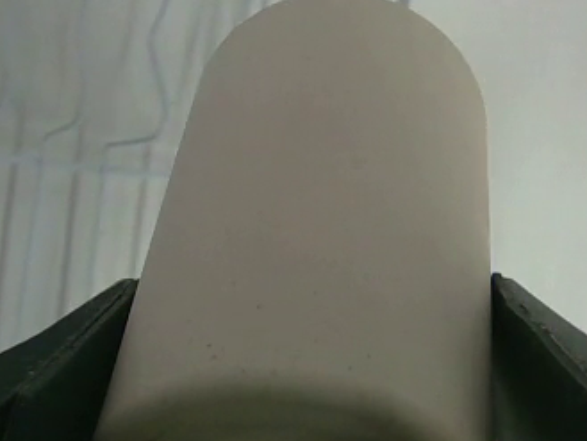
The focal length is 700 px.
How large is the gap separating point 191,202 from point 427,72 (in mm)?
63

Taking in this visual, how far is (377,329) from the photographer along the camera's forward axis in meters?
0.097

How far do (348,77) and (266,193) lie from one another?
0.042 metres

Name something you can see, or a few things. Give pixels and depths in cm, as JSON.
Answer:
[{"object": "beige cup", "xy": [300, 313], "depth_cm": 9.7}]

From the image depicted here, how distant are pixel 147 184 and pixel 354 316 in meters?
0.272

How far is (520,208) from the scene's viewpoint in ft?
1.430

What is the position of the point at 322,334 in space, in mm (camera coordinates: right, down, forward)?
(4, 15, 95)

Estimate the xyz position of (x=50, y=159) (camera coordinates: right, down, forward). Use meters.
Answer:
(-0.117, -0.029, 0.338)

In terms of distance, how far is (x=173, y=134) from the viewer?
359mm

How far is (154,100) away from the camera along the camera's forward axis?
35.5 cm

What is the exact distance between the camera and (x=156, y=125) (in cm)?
35.6

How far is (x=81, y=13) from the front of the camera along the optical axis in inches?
13.43

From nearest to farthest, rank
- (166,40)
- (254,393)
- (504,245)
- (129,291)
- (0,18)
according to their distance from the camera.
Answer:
(254,393), (129,291), (0,18), (166,40), (504,245)

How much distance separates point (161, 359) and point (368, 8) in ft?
0.356

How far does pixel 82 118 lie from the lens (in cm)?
34.3

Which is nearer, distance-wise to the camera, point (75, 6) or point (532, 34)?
point (75, 6)

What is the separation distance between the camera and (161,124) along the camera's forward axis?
35.7 centimetres

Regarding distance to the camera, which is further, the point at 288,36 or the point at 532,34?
the point at 532,34
